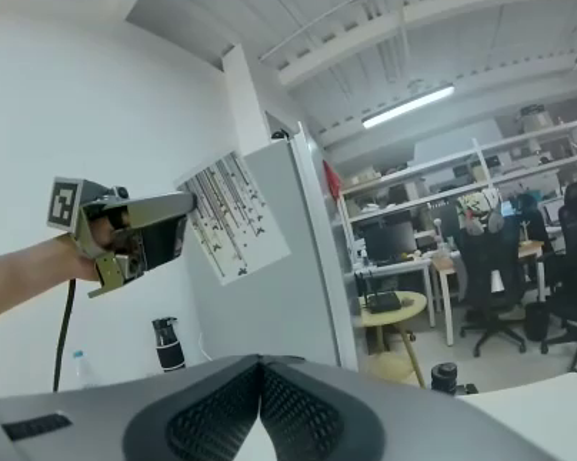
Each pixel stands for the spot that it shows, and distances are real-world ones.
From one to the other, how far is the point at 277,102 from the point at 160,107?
108.9 centimetres

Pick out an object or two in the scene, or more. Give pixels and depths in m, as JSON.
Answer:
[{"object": "card", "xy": [232, 220], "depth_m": 0.233}]

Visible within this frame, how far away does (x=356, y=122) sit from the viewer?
10.780 ft

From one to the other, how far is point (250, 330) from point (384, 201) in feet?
11.099

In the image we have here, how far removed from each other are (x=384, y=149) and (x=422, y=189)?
1001 mm

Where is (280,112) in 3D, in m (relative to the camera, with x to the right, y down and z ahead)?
(-0.048, -1.006, 1.726)

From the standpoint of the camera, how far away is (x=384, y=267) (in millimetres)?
2537

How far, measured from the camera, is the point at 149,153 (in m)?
0.843

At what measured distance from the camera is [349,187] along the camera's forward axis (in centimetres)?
318.7

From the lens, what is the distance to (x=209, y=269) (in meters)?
0.740

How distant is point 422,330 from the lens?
2075 mm

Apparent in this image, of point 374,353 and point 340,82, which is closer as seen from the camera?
point 374,353

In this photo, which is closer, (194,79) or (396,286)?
(194,79)

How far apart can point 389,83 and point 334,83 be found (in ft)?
2.533

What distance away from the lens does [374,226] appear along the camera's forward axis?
137.41 inches

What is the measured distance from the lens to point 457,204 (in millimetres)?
1535

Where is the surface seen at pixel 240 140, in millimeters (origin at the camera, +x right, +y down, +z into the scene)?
(-332, -654, 1478)

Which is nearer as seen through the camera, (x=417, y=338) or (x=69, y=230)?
(x=69, y=230)
